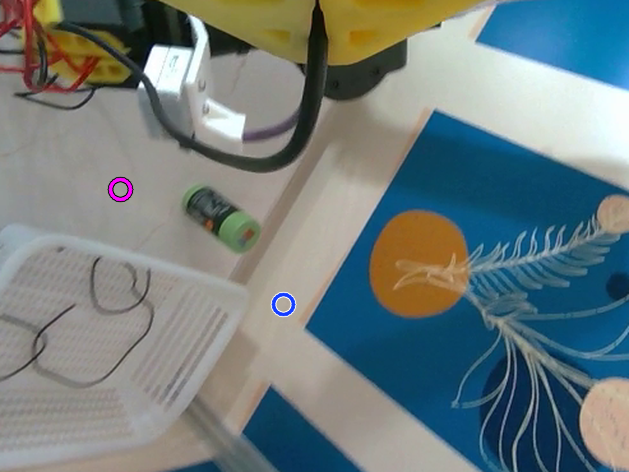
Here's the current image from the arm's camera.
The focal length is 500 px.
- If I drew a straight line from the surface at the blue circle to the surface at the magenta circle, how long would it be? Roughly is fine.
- 36 cm
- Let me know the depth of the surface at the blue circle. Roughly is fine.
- 86 cm
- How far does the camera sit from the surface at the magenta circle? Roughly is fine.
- 60 cm
